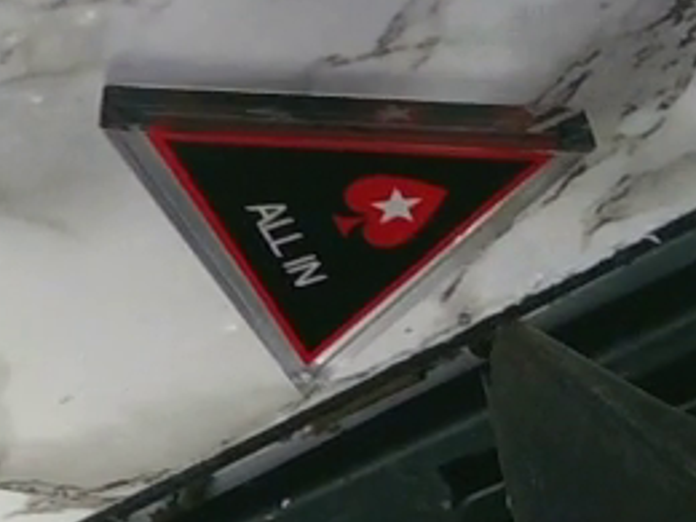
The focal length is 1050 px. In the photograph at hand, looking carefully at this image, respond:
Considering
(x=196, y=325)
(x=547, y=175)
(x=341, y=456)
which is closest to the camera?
(x=547, y=175)

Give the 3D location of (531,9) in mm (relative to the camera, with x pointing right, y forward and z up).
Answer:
(25, 147, 35)

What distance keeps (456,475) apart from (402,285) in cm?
7.1

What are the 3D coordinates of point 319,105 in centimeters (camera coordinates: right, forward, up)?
(-0.4, 15.3, 2.3)

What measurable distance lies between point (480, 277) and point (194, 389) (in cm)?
6.0

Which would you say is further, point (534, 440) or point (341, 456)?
point (341, 456)

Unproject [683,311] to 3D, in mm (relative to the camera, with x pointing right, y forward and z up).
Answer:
(61, 201, -9)

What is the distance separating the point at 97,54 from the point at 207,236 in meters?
0.034

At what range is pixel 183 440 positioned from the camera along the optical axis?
8.45 inches

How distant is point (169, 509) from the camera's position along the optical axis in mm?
237

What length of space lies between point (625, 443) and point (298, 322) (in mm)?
84

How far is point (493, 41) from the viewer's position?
15.0 cm

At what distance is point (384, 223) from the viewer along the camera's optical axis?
0.164m

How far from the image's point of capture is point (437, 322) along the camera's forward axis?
194 mm

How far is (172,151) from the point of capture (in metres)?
0.150

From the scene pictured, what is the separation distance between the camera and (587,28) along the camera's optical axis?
150 mm

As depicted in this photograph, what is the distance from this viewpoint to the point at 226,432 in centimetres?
21.4

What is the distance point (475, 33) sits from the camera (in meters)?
0.149

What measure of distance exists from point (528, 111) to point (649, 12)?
0.022m

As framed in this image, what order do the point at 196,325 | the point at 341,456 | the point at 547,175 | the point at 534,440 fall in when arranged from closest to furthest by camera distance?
the point at 534,440
the point at 547,175
the point at 196,325
the point at 341,456

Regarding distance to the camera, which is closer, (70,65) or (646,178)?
(70,65)

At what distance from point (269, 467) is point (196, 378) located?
0.038 metres

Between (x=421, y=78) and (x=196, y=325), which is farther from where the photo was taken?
(x=196, y=325)
